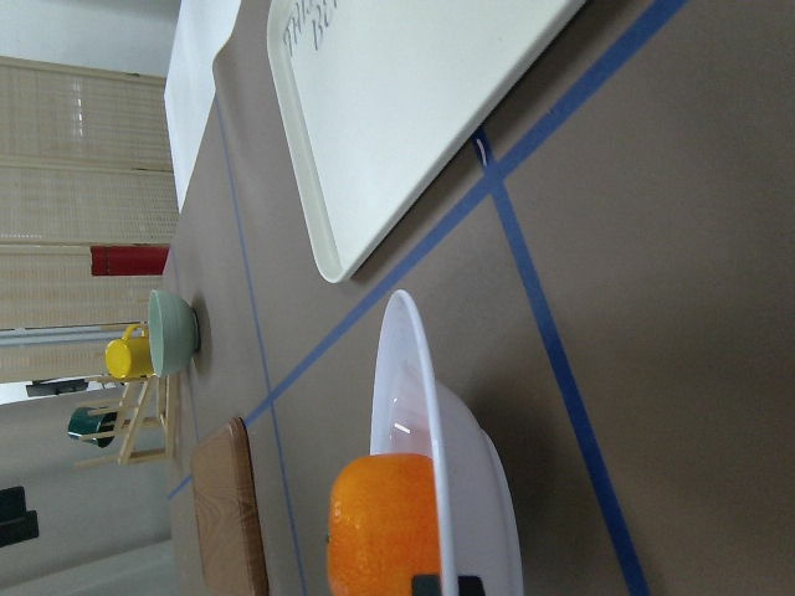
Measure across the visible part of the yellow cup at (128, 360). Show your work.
True size ≈ 8.5 cm
Endpoints: (124, 331), (131, 378)
Apparent size = √((131 − 124)² + (378 − 331)²) = 48 px
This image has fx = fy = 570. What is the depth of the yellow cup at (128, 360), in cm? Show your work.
Depth = focal length × true size ÷ apparent size = 570 × 8.5 ÷ 48 = 100.9 cm
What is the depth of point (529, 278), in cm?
26.2
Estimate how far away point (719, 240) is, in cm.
18.7
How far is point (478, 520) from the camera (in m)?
0.16
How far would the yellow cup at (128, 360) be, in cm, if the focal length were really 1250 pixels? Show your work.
Depth = focal length × true size ÷ apparent size = 1250 × 8.5 ÷ 48 = 221.4 cm
